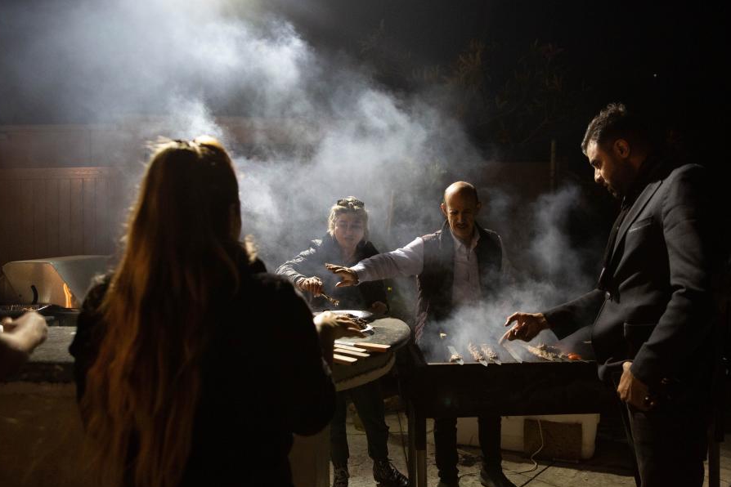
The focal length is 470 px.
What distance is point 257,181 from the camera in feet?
23.6

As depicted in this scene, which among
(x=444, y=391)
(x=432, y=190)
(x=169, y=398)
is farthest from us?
(x=432, y=190)

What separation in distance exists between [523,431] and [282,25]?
293 inches

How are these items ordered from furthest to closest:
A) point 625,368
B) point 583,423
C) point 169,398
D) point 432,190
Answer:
point 432,190, point 583,423, point 625,368, point 169,398

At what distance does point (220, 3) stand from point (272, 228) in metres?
3.92

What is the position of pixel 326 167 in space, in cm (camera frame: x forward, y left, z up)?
(716, 59, 115)

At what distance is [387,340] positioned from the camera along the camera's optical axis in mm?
2841

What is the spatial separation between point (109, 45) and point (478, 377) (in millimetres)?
8067

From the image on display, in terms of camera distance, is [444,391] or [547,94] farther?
[547,94]

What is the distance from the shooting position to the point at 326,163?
7157mm

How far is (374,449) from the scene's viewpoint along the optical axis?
13.4 feet

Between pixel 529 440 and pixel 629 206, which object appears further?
pixel 529 440

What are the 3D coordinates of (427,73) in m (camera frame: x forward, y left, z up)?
(7.28, -0.96, 2.65)

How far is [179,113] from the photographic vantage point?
24.7ft

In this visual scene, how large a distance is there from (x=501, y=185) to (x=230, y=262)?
259 inches

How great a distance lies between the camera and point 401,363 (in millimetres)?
3417

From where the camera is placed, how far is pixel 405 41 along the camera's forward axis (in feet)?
29.8

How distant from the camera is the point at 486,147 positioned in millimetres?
7612

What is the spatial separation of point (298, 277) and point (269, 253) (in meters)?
3.02

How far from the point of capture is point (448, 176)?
699cm

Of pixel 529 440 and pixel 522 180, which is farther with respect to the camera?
pixel 522 180

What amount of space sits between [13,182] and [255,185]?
394cm

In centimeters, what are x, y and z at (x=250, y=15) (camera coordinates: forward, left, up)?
(802, 195, 387)
